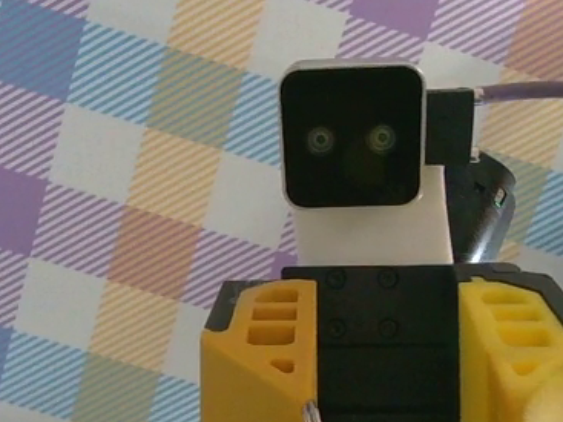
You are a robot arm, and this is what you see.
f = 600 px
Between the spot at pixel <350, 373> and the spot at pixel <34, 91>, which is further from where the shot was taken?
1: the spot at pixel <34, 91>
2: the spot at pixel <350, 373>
1
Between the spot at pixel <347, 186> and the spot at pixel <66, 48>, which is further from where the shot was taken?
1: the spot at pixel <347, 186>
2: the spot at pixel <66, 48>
2
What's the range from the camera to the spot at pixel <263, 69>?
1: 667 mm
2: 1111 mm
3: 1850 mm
1
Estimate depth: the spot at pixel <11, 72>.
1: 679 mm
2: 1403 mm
1
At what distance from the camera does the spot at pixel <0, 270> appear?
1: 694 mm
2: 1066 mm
1
